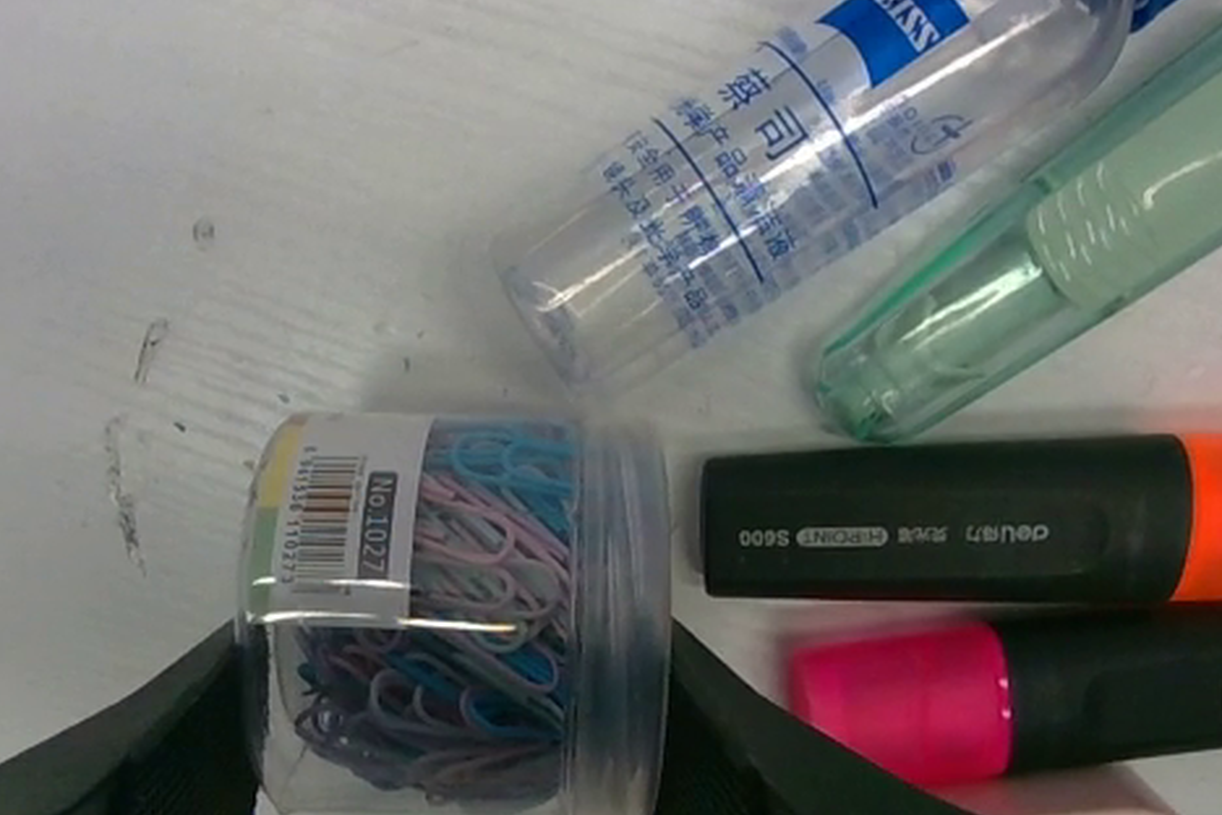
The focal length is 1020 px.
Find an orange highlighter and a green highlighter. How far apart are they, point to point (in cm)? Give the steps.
Orange highlighter: pixel (1139, 518), depth ~ 15.5 cm
Green highlighter: pixel (1212, 144), depth ~ 14.7 cm
Difference in the image plane ~ 5.5 cm
Depth difference = 15.5 - 14.7 = 0.8 cm
Straight-line distance = sqrt(difference in the image plane**2 + depth difference**2) = sqrt(5.5**2 + 0.8**2) = 5.6 cm
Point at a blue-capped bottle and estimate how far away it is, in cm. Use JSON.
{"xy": [855, 118], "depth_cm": 13.4}
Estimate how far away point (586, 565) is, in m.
0.124
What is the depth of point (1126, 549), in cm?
15.7
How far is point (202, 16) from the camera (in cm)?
16.1
